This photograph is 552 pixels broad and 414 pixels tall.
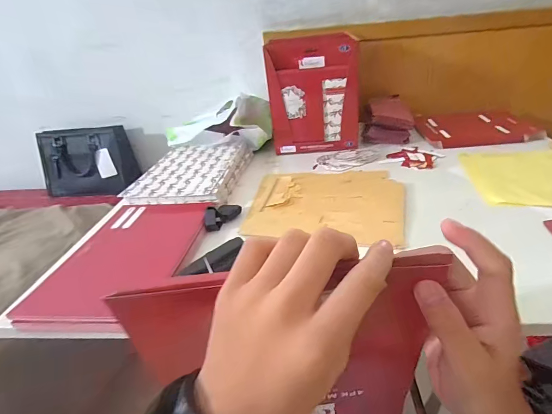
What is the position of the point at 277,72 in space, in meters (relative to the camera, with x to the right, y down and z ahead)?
(0.005, -0.293, 0.726)

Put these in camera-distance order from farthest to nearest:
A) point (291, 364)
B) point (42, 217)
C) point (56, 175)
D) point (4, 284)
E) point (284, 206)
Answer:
1. point (56, 175)
2. point (42, 217)
3. point (4, 284)
4. point (284, 206)
5. point (291, 364)

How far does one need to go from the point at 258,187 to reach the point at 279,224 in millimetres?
156

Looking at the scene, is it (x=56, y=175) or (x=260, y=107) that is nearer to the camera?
(x=260, y=107)

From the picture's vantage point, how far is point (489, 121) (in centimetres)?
81.8

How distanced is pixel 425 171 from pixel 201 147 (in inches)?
20.39

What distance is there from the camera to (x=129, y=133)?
1.102 meters

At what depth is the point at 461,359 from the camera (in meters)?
0.173

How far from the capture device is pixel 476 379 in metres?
0.173

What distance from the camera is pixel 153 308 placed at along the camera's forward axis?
0.734ft

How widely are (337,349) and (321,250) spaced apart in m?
0.044

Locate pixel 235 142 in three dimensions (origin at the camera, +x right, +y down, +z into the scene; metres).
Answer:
(-0.096, -0.155, 0.817)

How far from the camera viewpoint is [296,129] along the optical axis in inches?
30.93

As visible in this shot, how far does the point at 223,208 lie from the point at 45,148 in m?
0.806

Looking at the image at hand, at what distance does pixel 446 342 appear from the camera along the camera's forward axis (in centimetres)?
17.7

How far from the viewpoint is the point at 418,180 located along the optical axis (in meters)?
0.624

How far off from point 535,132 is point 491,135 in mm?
95

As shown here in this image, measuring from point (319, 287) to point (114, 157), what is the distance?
1060 millimetres

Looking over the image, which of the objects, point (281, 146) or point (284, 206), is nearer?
point (284, 206)

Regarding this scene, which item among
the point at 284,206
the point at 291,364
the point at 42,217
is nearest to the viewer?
the point at 291,364

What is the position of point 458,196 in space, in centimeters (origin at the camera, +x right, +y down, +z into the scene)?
(31.7, -1.9, 55.2)

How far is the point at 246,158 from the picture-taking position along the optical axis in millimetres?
779

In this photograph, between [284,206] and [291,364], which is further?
[284,206]
